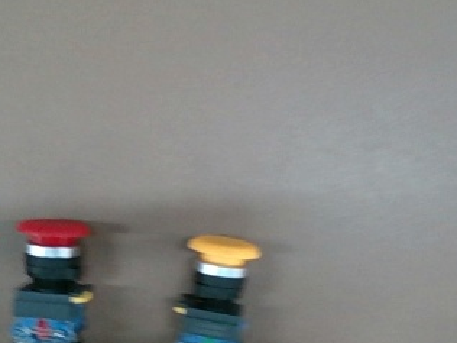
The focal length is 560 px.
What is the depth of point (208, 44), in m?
0.32
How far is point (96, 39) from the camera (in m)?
0.32
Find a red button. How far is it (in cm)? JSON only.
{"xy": [45, 230], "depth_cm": 30.3}
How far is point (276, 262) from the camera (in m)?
0.34
